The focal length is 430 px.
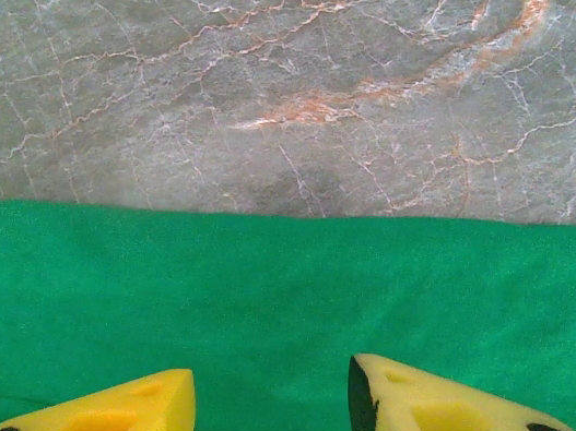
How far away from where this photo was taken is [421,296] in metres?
0.130

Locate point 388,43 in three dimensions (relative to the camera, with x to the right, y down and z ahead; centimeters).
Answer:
(3.1, -5.4, 13.5)

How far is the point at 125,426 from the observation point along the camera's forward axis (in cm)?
6.9

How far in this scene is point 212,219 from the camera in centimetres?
13.2

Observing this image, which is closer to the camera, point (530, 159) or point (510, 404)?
point (510, 404)

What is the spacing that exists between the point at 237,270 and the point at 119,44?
8.2 centimetres

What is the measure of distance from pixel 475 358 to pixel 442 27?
0.332 feet

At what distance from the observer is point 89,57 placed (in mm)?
137

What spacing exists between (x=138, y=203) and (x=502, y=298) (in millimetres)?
116

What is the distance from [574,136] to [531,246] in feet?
0.121

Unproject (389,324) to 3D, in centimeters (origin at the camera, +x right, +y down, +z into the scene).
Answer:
(3.1, 3.3, 13.1)

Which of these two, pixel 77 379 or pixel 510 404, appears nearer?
pixel 510 404

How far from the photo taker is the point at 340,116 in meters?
0.136

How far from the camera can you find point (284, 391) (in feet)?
0.432

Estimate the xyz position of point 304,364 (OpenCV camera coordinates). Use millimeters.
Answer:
(5, 46, 131)

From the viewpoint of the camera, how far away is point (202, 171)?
0.449 feet

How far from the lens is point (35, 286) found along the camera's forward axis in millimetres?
129

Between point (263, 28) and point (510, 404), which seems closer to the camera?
point (510, 404)

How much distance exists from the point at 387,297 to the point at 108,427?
8.6 cm

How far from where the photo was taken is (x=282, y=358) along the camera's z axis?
0.131 metres

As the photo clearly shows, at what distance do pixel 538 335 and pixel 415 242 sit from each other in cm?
4.5
